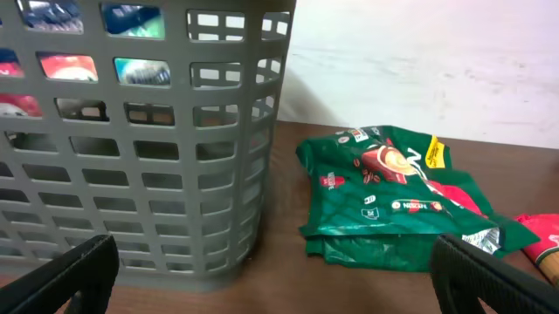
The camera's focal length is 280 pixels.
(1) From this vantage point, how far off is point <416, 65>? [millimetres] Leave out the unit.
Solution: 538
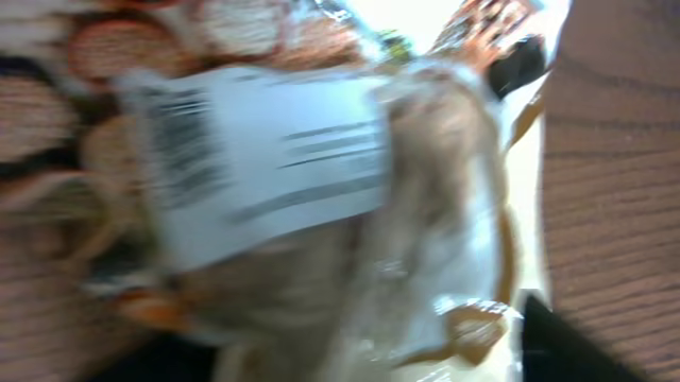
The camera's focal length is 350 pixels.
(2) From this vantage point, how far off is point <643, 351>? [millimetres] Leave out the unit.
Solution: 137
